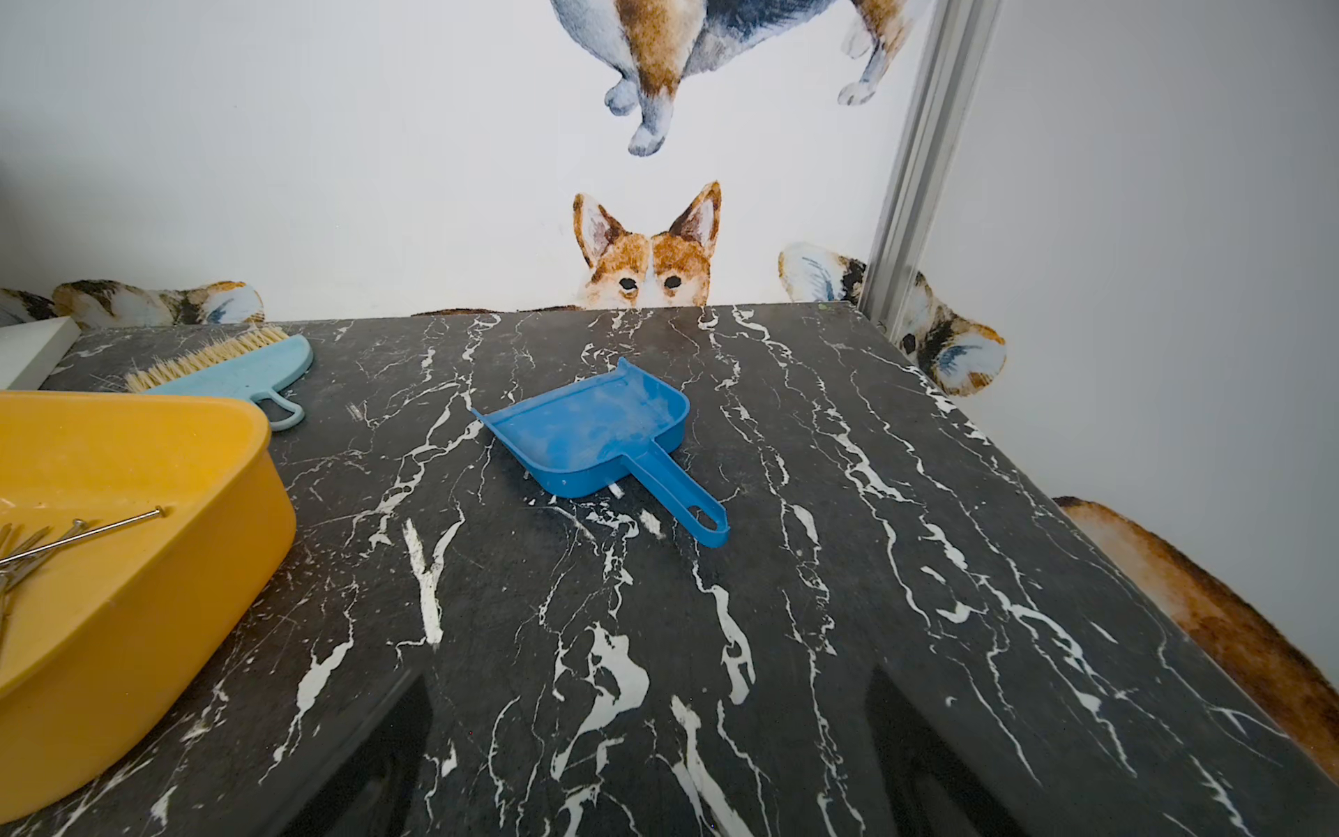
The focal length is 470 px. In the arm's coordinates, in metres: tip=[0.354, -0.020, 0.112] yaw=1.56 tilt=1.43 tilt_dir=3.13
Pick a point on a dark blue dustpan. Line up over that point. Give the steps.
Dark blue dustpan: at (597, 431)
Where the gripper would land: below the image
Error right in the image ~ -0.037 m
Error up in the image ~ 0.214 m
Image right, in the arm's axes = (cos(yaw), sin(yaw)) = (cos(1.56), sin(1.56)) = (0.011, 1.000)
Image up, in the arm's axes = (-sin(yaw), cos(yaw)) = (-1.000, 0.011)
Move = error right * image right + error up * image up = -0.037 * (0.011, 1.000) + 0.214 * (-1.000, 0.011) = (-0.214, -0.035) m
Target = tip + move = (0.354, -0.020) + (-0.214, -0.035) = (0.140, -0.055) m
Distance to move = sqrt((-0.214)**2 + (-0.035)**2) = 0.217 m
Lined up before the move (within 0.02 m)? 0.217 >= 0.02, so no
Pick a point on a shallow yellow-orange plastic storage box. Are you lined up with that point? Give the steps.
Shallow yellow-orange plastic storage box: at (123, 614)
Where the gripper would land: below the image
Error right in the image ~ -0.180 m
Error up in the image ~ 0.046 m
Image right, in the arm's axes = (cos(yaw), sin(yaw)) = (cos(1.56), sin(1.56)) = (0.011, 1.000)
Image up, in the arm's axes = (-sin(yaw), cos(yaw)) = (-1.000, 0.011)
Move = error right * image right + error up * image up = -0.180 * (0.011, 1.000) + 0.046 * (-1.000, 0.011) = (-0.048, -0.179) m
Target = tip + move = (0.354, -0.020) + (-0.048, -0.179) = (0.306, -0.199) m
Distance to move = sqrt((-0.048)**2 + (-0.179)**2) = 0.185 m
Lined up (within 0.02 m)? 0.185 >= 0.02, so no
